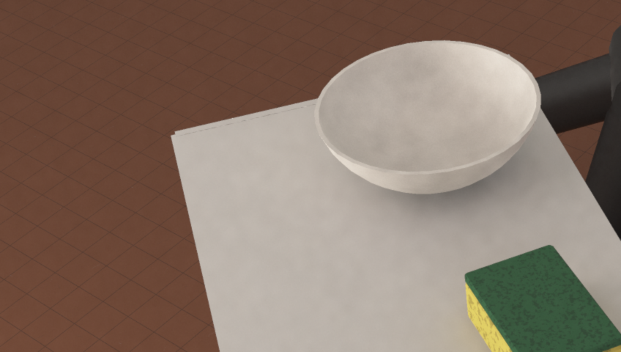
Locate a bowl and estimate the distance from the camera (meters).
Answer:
(428, 114), 1.039 meters

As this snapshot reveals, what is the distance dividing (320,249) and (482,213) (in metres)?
0.111

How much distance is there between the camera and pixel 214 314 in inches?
35.92

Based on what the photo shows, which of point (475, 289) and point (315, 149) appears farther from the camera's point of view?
point (315, 149)

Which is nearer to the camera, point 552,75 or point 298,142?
point 298,142

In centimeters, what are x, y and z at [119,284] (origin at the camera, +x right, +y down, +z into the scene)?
(-25.2, 14.4, 189.4)

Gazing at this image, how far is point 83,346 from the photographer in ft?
5.940

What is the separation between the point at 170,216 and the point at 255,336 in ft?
3.649

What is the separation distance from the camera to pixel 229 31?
2.349 meters

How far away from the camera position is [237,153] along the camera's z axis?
3.422ft

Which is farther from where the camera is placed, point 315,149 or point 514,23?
point 514,23

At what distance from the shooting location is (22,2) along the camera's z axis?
2515 mm

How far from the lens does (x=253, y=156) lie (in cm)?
103.8

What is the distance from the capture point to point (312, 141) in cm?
104.3

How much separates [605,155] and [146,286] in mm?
680

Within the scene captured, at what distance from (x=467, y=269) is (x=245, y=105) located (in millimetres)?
1289

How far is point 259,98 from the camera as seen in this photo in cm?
218.8

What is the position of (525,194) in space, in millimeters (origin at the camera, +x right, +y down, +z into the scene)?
(144, 13, 964)
